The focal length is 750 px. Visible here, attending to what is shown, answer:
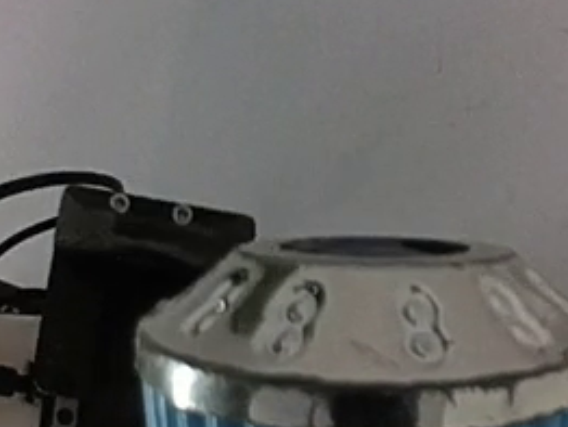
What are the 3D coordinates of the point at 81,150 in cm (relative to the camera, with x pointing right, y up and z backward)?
(-19.1, 5.8, -68.7)

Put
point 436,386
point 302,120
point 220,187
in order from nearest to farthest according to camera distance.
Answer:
point 436,386 < point 302,120 < point 220,187

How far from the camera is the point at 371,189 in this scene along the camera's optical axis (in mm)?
649

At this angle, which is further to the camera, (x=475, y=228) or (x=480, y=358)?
(x=475, y=228)

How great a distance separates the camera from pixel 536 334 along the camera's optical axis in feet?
0.190

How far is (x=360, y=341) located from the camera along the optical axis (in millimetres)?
55

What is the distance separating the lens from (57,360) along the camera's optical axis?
23.6cm

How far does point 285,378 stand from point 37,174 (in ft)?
2.293

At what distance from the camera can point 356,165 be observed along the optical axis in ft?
2.108

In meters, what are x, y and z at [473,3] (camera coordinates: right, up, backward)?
(0.149, 0.167, -0.563)

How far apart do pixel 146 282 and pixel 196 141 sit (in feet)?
1.392

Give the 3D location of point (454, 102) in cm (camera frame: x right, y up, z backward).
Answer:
(14.0, 9.1, -60.2)

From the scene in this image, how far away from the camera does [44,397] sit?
24.0 cm

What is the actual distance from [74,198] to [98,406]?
7.1cm

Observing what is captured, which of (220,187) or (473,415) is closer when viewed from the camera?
(473,415)

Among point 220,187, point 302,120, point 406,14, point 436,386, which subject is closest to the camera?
point 436,386

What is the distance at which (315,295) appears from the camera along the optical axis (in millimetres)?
61

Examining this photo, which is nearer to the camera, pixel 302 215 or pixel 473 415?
pixel 473 415

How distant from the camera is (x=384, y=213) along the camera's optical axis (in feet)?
2.155

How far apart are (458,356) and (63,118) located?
0.665 m

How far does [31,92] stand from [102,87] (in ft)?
0.249

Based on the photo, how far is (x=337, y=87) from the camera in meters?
0.615

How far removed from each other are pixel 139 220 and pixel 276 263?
165 mm
